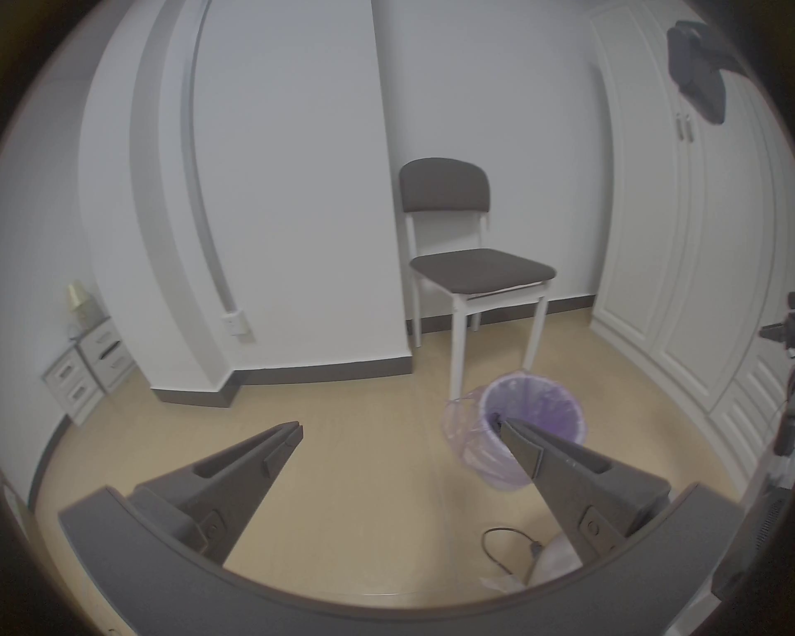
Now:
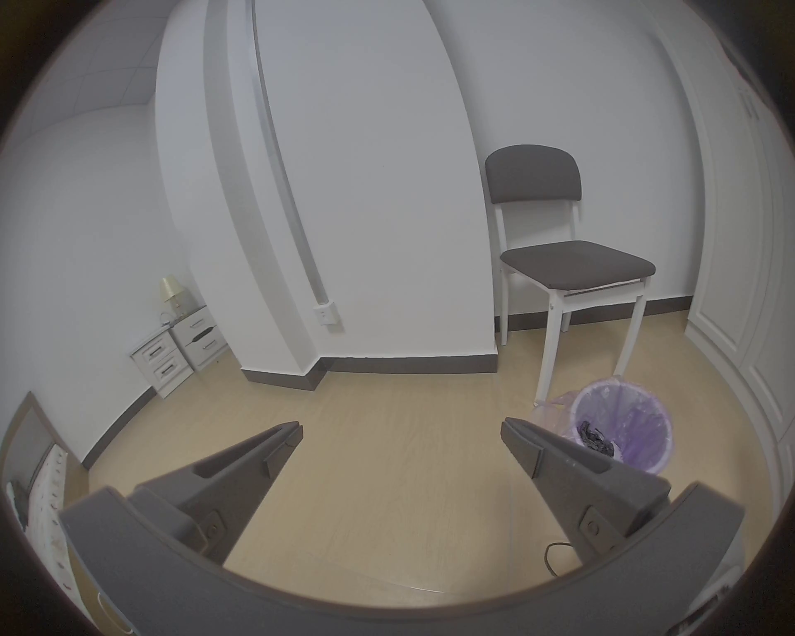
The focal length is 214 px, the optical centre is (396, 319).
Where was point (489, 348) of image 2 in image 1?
[403, 350]
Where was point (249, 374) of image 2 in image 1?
[160, 393]
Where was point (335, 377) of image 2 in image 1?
[250, 390]
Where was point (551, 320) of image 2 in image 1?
[456, 322]
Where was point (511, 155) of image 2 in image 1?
[427, 167]
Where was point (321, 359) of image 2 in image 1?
[234, 373]
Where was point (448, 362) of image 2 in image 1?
[364, 367]
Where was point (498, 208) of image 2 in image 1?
[409, 216]
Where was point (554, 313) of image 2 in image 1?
[458, 316]
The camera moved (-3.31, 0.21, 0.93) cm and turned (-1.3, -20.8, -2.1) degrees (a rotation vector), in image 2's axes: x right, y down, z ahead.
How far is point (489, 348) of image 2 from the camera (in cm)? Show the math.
Same point in image 1: (403, 350)
Lens distortion: small
Without the rotation = (403, 350) rotated by (1.3, 20.8, 2.1) degrees = (484, 349)
Parallax in x = 484 - 489 = -5 px, too small to triangulate
Depth ≈ 75.1 cm
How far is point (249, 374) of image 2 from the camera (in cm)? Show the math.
Same point in image 1: (160, 393)
Lens distortion: too large to triangulate
Depth ≈ 104.4 cm
